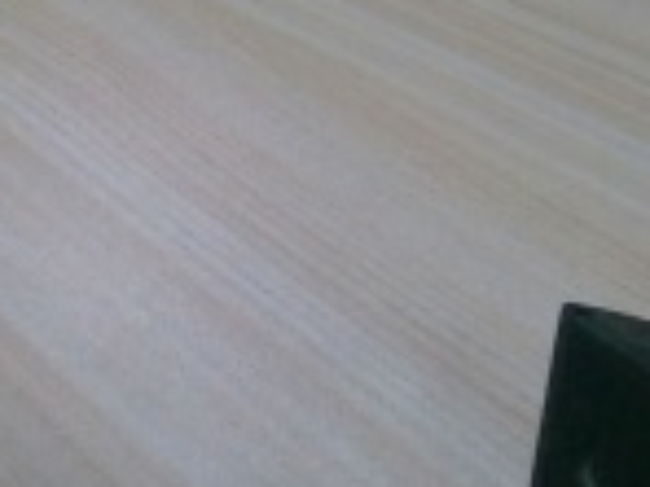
Q1. Estimate the distance between the camera and the spot at 81,125. Report lengths in cm. Roughly is fine.
A1. The depth at the spot at 81,125 is 18 centimetres.

Q2. Please verify whether the lens is less than 10 centimetres from the spot at 292,379.
A2. No.

Q3. Which one is farther, camera-wise: the spot at 538,155 or the spot at 498,405?
A3. In this photo, of the spot at 538,155 and the spot at 498,405, the more distant one is the spot at 538,155.

Q4. In terms of distance to the camera, which is greater: the spot at 340,2 or the spot at 612,282?
A4. Of the pair the spot at 340,2 and the spot at 612,282, the one farther out is the spot at 340,2.

Q5. Distance of the spot at 371,6 from the lens, in cm? Roughly is fine.
A5. The distance between the lens and the spot at 371,6 is 20 centimetres.

Q6. What is the direct line distance between the spot at 538,155 and the spot at 292,379, in cm? Roughly is fine.
A6. The 3D distance between the spot at 538,155 and the spot at 292,379 comes to 6 centimetres.

Q7. how far away is the spot at 81,125 from the spot at 498,405
Report lengths in cm. Roughly is fine.
A7. The distance separating the spot at 498,405 and the spot at 81,125 is roughly 9 centimetres.

